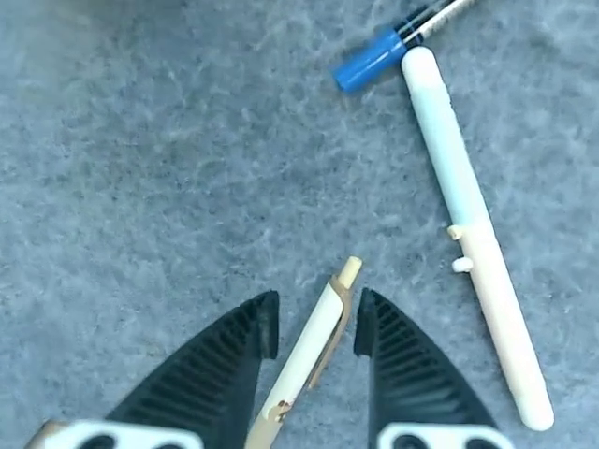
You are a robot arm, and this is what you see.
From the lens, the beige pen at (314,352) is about 16.7 cm away.
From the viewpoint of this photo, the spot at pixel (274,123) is 16.4 cm away.
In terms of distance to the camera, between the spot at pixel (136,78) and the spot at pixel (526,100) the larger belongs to the spot at pixel (136,78).
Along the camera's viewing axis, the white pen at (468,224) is 14.7 cm out.
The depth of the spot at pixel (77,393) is 20.5 cm.
